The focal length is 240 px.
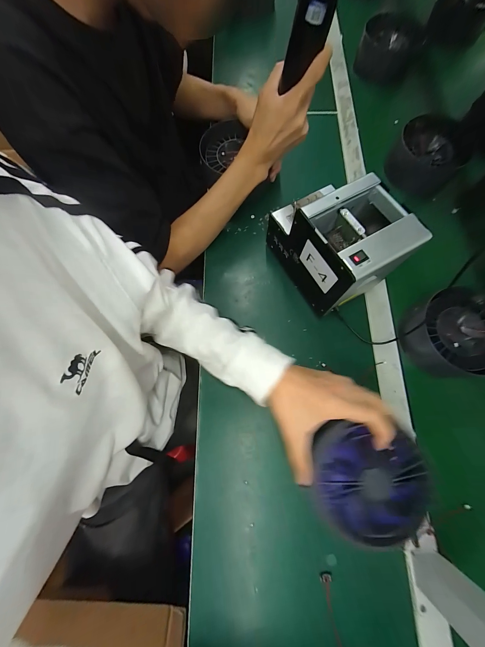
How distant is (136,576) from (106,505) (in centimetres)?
21.3

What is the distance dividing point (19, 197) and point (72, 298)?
7.6 centimetres

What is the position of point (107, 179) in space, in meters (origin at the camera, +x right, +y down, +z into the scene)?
(-0.186, -0.198, 0.328)

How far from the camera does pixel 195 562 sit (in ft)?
1.067

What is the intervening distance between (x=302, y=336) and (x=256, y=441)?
0.190 meters

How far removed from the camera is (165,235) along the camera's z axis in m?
0.449

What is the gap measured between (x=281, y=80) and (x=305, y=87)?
0.042m

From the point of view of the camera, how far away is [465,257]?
0.540 meters

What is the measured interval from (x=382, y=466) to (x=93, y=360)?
0.332 meters

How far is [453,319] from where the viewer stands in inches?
15.47

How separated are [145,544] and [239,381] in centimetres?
48.1

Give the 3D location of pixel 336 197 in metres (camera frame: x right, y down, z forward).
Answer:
(0.125, -0.169, 0.317)

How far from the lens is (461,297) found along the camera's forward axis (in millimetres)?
378

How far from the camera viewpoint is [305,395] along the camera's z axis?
11.43 inches

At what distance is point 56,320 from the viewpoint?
0.182 m

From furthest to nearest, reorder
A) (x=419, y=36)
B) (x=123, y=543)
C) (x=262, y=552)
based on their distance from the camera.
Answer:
1. (x=419, y=36)
2. (x=123, y=543)
3. (x=262, y=552)

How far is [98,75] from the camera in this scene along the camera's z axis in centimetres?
30.3

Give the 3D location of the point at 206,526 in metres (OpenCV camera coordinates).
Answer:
(-0.051, 0.288, 0.336)

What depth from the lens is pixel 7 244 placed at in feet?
0.484

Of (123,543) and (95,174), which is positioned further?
(123,543)

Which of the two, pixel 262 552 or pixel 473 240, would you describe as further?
pixel 473 240

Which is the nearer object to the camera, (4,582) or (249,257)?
(4,582)

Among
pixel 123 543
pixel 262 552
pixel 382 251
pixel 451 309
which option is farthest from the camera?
pixel 123 543
